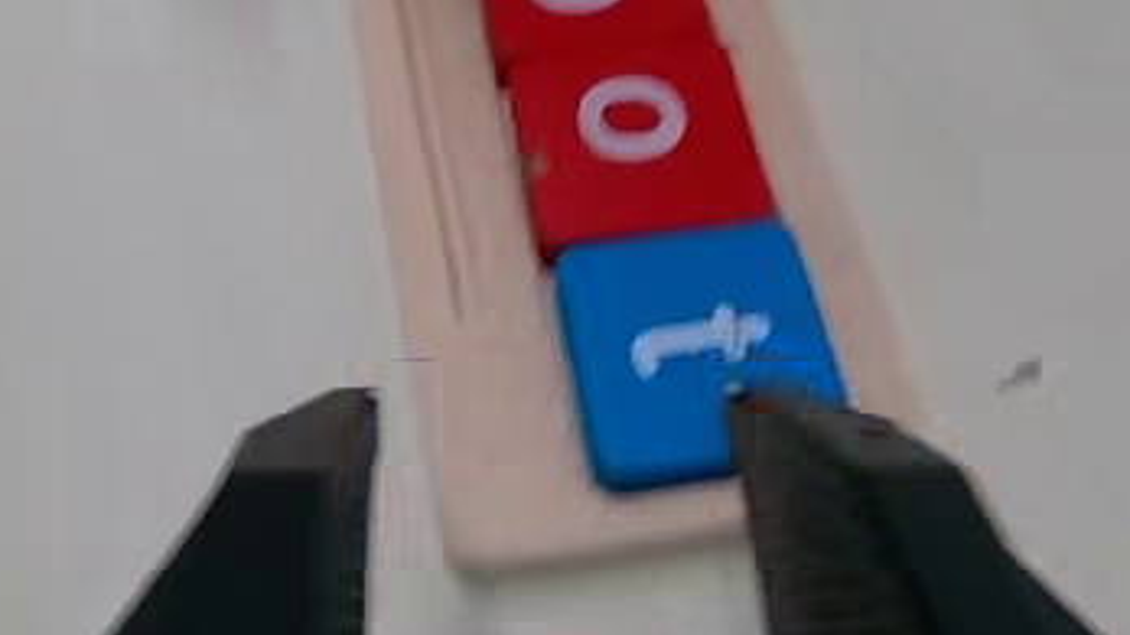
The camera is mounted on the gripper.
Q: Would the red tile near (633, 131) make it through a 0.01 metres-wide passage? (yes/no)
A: no
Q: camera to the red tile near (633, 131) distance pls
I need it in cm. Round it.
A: approx. 16 centimetres
